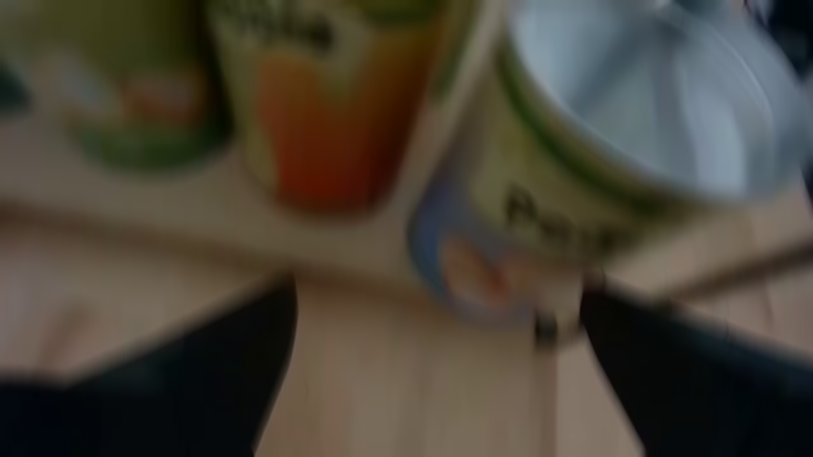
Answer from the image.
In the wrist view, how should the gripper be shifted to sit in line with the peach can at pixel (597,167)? 2.6 centimeters right, 4.0 centimeters up
